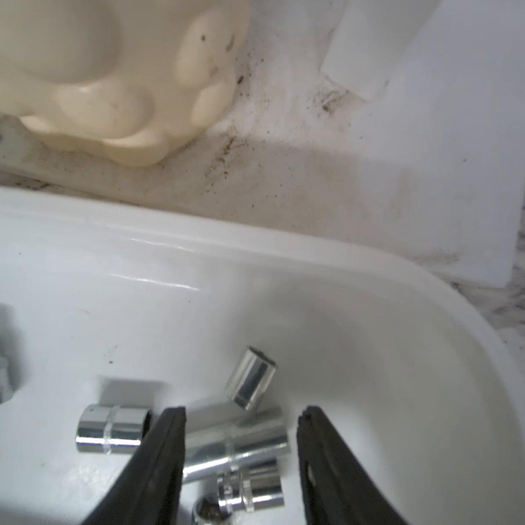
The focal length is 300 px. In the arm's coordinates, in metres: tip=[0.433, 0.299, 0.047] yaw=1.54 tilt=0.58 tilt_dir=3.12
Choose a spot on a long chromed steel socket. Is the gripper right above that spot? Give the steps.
Long chromed steel socket: at (242, 441)
Going straight down, the gripper lands at: (235, 399)
Error right in the picture ≈ 0.002 m
Error up in the picture ≈ -0.015 m
Picture right, in the arm's axes = (cos(yaw), sin(yaw)) = (cos(1.54), sin(1.54)) = (0.031, 1.000)
Picture up, in the arm's axes = (-sin(yaw), cos(yaw)) = (-1.000, 0.031)
Move = error right * picture right + error up * picture up = 0.002 * (0.031, 1.000) + (-0.015) * (-1.000, 0.031) = (0.015, 0.002) m
New position = tip + move = (0.433, 0.299) + (0.015, 0.002) = (0.448, 0.301) m
Length of the move = sqrt(0.015^2 + 0.002^2) = 0.015 m
Lined up (within 0.02 m)? 0.015 < 0.02, so yes
